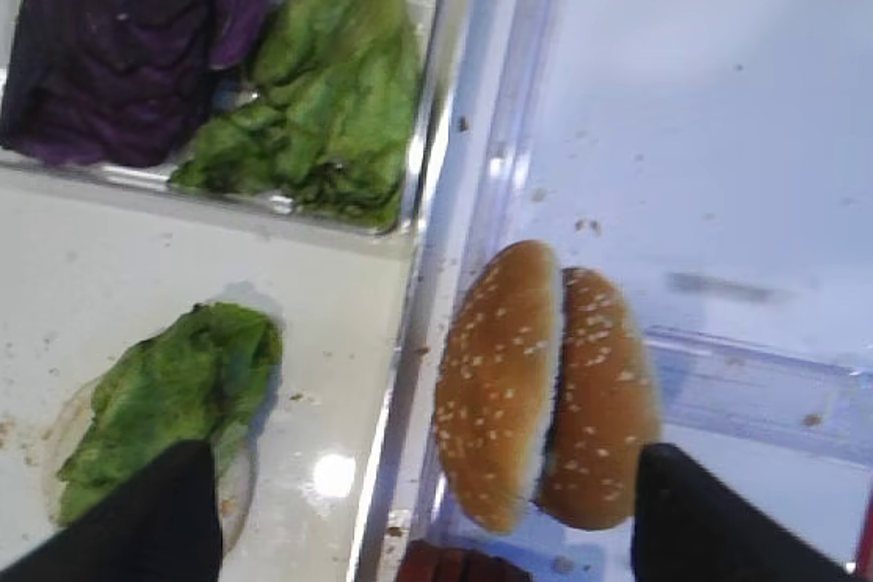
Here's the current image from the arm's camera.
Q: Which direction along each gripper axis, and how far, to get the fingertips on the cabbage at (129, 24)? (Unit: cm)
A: left: 10.8, then up: 6.1, then forward: 20.1
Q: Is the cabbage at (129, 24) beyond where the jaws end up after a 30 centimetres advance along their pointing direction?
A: no
